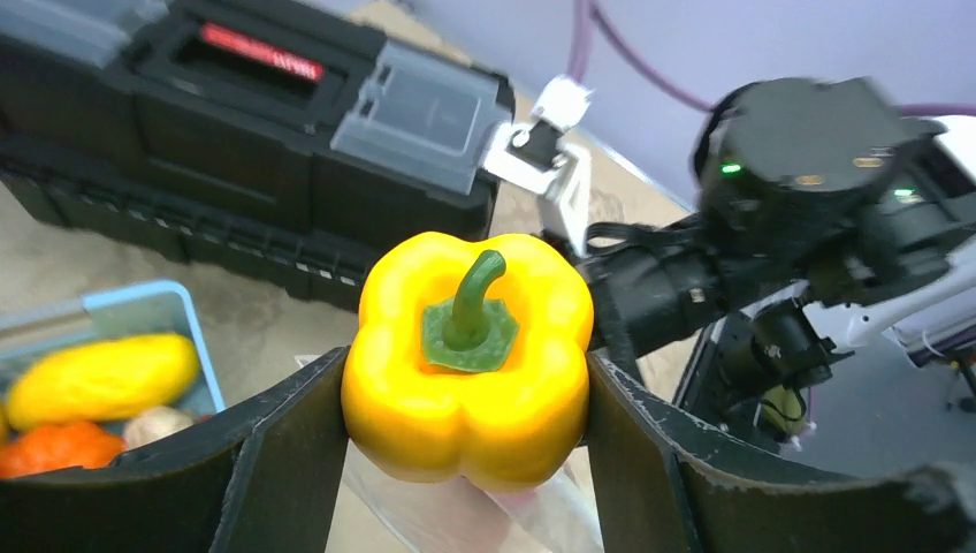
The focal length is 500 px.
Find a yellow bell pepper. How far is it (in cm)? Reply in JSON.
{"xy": [465, 379], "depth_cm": 11.8}
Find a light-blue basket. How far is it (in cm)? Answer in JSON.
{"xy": [147, 308], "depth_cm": 37.7}
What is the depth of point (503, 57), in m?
0.85
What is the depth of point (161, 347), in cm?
37.9
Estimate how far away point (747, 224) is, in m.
0.20
